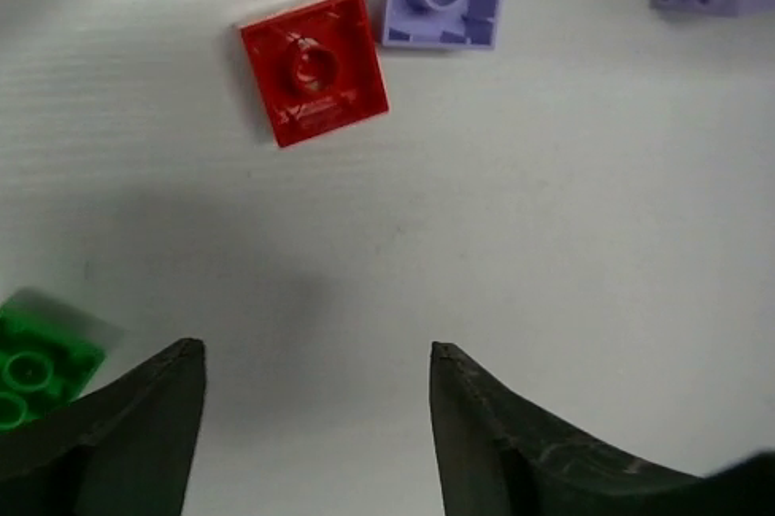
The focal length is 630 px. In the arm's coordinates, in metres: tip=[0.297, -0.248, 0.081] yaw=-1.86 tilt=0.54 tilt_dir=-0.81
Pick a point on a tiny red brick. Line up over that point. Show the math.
Tiny red brick: pixel (312, 56)
Spot straight below the gripper: (267, 259)
Offset right in the picture ≈ 0.010 m
Offset up in the picture ≈ 0.065 m
Picture right, in the arm's axes = (cos(yaw), sin(yaw)) = (cos(-1.86), sin(-1.86)) = (-0.285, -0.958)
Picture up, in the arm's axes = (-sin(yaw), cos(yaw)) = (0.958, -0.285)
Move = offset right · picture right + offset up · picture up = 0.010 · (-0.285, -0.958) + 0.065 · (0.958, -0.285) = (0.059, -0.028) m
Target = tip + move = (0.297, -0.248) + (0.059, -0.028) = (0.356, -0.276) m
Length of the move = √(0.059² + (-0.028)²) = 0.065 m
Already lined up (within 0.02 m)? 0.065 ≥ 0.02, so no
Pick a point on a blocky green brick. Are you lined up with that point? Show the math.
Blocky green brick: pixel (29, 365)
Spot straight below the gripper: (267, 259)
Offset right in the picture ≈ -0.075 m
Offset up in the picture ≈ -0.019 m
Picture right, in the arm's axes = (cos(yaw), sin(yaw)) = (cos(-1.86), sin(-1.86)) = (-0.285, -0.958)
Picture up, in the arm's axes = (-sin(yaw), cos(yaw)) = (0.958, -0.285)
Move = offset right · picture right + offset up · picture up = -0.075 · (-0.285, -0.958) + (-0.019) · (0.958, -0.285) = (0.003, 0.077) m
Target = tip + move = (0.297, -0.248) + (0.003, 0.077) = (0.300, -0.171) m
Length of the move = √(0.003² + 0.077²) = 0.077 m
Lined up (within 0.02 m)? 0.077 ≥ 0.02, so no
